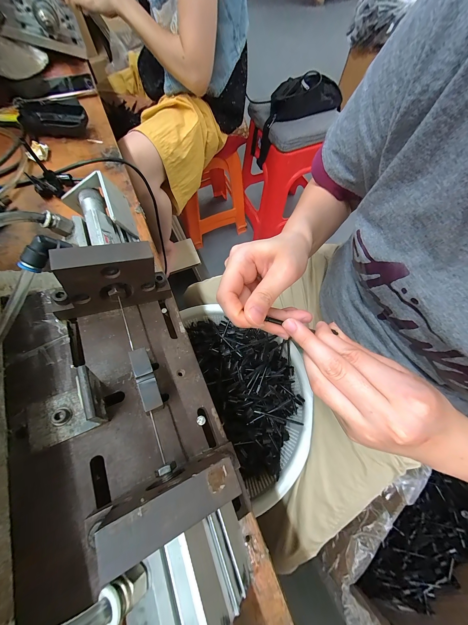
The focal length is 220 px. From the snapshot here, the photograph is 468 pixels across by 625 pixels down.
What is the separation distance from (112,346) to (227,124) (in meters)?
0.811

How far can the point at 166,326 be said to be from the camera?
0.231m

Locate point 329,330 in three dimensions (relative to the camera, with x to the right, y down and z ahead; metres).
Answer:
(0.076, 0.014, 0.173)

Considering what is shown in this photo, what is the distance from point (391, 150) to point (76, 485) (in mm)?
369

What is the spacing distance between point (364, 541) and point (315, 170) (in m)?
0.608

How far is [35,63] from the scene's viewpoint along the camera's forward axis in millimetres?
481

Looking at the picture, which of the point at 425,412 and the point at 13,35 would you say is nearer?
the point at 425,412

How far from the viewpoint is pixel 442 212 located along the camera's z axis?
0.557ft

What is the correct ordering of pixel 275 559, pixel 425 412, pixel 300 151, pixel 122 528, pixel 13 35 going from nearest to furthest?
pixel 122 528 < pixel 425 412 < pixel 275 559 < pixel 13 35 < pixel 300 151

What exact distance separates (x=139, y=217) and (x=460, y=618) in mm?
985

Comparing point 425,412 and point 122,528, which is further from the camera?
point 425,412

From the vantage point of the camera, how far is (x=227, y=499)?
120 millimetres

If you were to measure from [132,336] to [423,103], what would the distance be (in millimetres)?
304

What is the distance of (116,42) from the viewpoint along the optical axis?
1238 millimetres

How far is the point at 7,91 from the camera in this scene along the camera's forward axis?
0.492 meters

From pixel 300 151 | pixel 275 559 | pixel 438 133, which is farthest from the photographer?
pixel 300 151

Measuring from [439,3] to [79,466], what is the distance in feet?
1.294

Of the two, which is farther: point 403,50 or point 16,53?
point 16,53

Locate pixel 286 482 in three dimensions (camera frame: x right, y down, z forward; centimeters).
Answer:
(8.2, 26.8, 34.2)

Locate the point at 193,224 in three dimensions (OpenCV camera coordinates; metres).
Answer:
(-0.199, -0.430, 1.065)

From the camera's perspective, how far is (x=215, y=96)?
0.616 meters

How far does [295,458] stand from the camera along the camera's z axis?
0.355 meters

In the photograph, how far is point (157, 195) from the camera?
0.648 m
